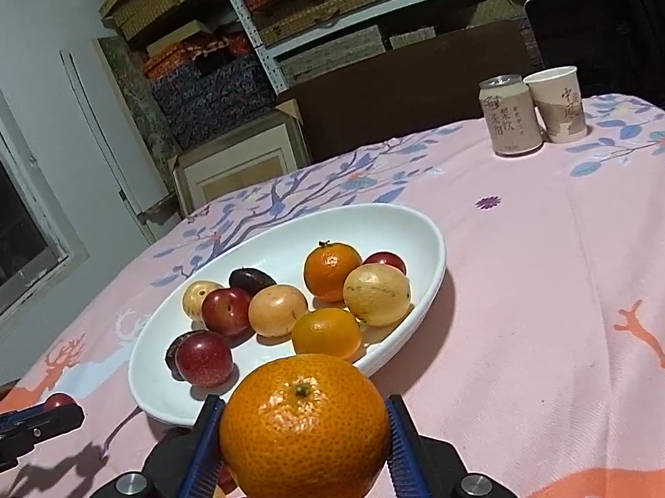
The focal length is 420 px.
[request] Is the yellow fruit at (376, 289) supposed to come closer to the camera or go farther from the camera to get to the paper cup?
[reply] farther
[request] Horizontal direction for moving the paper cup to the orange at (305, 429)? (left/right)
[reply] left
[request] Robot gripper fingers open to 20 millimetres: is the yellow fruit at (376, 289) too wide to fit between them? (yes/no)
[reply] yes
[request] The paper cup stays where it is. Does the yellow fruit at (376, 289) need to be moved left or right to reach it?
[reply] right
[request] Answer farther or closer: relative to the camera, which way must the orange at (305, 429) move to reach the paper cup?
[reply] farther
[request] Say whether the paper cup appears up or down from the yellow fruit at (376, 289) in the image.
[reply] up
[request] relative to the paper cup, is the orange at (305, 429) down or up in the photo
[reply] down
